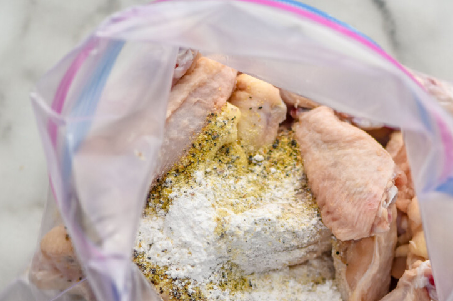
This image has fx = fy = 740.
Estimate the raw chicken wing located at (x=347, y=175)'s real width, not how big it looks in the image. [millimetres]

44 mm

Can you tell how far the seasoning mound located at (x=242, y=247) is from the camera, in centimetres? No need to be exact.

38 cm

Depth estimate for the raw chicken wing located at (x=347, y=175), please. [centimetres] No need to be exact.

38 cm

